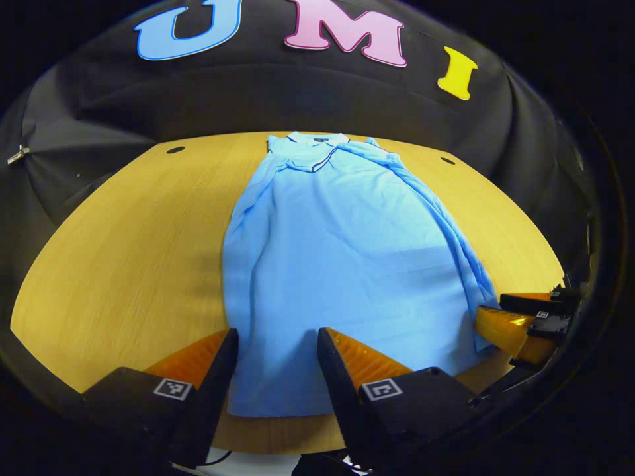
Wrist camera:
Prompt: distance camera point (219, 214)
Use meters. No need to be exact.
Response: approx. 0.24 meters

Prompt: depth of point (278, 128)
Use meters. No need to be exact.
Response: approx. 0.55 meters

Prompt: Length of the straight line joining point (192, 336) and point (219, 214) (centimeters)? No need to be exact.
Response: approx. 17 centimeters

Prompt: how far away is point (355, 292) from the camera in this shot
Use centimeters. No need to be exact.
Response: approx. 18 centimeters

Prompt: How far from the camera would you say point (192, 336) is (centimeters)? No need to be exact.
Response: approx. 13 centimeters

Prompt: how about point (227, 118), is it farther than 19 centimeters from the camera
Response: yes

